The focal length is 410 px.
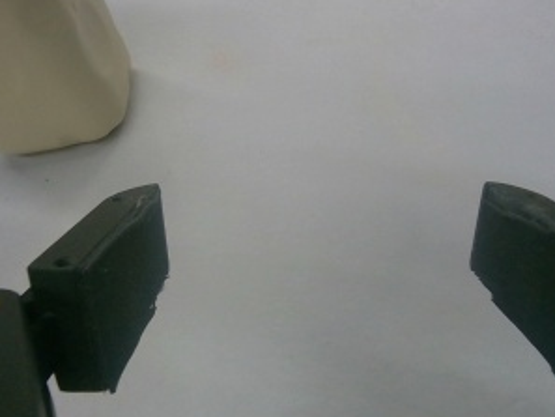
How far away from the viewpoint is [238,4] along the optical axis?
1.003ft

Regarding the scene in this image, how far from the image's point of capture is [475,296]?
16.2cm

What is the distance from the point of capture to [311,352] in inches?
6.24

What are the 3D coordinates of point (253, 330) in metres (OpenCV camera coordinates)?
(-0.010, 0.050, 0.166)

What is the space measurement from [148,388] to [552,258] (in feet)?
0.478

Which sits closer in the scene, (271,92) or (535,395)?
(535,395)

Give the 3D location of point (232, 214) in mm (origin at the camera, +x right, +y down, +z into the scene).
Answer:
(-22, 3, 200)

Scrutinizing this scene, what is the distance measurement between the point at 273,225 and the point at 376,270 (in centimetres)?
5.2

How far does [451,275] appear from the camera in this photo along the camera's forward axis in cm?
16.8

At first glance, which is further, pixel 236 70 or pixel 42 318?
pixel 236 70

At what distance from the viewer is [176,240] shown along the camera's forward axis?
0.196 meters

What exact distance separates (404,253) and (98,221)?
132 mm

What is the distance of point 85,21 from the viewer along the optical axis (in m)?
0.202

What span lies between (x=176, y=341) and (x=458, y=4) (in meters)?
0.275

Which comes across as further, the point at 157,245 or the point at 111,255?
the point at 157,245

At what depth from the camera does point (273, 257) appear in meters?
0.184

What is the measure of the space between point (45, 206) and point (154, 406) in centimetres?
12.5

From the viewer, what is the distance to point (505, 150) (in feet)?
0.656

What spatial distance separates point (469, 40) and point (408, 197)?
0.130 m

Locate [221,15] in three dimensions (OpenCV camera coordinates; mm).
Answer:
(-41, -142, 300)

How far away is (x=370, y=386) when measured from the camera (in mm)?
149

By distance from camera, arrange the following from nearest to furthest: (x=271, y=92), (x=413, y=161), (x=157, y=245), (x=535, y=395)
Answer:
1. (x=157, y=245)
2. (x=535, y=395)
3. (x=413, y=161)
4. (x=271, y=92)

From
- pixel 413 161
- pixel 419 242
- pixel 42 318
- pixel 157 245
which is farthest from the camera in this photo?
pixel 413 161
